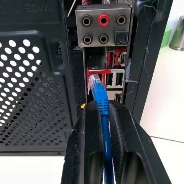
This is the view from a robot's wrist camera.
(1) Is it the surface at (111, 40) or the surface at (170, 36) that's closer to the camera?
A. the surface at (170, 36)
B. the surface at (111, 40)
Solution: B
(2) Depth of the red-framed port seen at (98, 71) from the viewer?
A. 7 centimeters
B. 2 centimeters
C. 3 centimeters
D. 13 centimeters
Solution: D
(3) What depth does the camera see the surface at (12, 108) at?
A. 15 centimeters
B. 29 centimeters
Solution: A
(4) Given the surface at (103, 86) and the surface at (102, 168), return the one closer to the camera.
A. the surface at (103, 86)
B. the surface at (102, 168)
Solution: B
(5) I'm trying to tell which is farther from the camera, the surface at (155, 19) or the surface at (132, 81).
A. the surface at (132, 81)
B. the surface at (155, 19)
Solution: A
